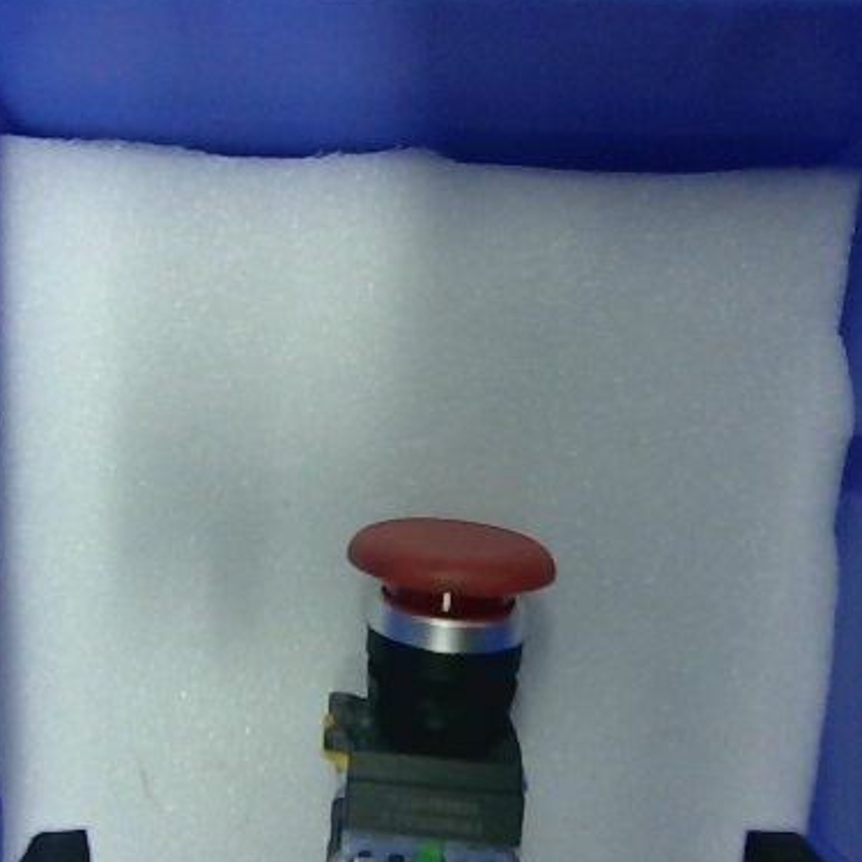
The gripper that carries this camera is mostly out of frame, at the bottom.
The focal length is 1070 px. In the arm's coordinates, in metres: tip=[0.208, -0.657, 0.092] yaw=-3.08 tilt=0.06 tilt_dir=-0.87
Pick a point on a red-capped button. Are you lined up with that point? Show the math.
Red-capped button: at (442, 568)
Spot straight below the gripper: (420, 775)
Gap right in the image: about 0.004 m
Gap up in the image: about 0.038 m
Image right, in the arm's axes = (cos(yaw), sin(yaw)) = (cos(-3.08), sin(-3.08)) = (-0.998, -0.062)
Image up, in the arm's axes = (-sin(yaw), cos(yaw)) = (0.062, -0.998)
Move = gap right * image right + gap up * image up = 0.004 * (-0.998, -0.062) + 0.038 * (0.062, -0.998) = (-0.002, -0.038) m
Target = tip + move = (0.208, -0.657) + (-0.002, -0.038) = (0.206, -0.695) m
Length of the move = sqrt((-0.002)^2 + (-0.038)^2) = 0.038 m
Lined up (within 0.02 m)? 0.038 >= 0.02, so no
